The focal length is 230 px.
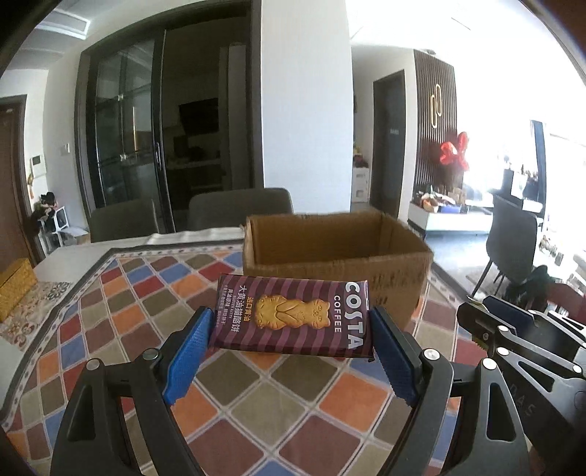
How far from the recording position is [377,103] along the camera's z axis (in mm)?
2768

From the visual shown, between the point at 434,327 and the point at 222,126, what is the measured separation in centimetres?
169.6

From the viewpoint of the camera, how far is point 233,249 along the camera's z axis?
589 mm

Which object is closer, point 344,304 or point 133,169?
point 344,304

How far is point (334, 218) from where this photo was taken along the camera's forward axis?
35.8 centimetres

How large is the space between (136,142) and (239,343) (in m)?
1.816

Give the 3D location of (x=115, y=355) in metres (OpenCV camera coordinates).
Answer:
(-0.286, 0.174, 0.254)

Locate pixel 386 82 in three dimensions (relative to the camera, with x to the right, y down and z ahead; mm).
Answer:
(1401, -2423, 2401)

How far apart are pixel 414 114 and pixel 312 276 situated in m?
2.728

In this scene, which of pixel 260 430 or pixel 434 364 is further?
pixel 260 430

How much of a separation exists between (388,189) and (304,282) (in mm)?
3469

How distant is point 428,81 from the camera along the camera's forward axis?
5.455ft

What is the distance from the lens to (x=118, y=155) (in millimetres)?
1263

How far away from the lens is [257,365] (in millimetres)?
275

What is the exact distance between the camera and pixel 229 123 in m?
1.380

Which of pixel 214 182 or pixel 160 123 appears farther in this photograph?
pixel 214 182

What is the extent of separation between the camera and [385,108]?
2.767 meters

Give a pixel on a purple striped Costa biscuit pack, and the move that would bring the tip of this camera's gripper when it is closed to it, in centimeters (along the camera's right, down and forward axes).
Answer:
(291, 317), offset (0.1, -0.1, -2.2)
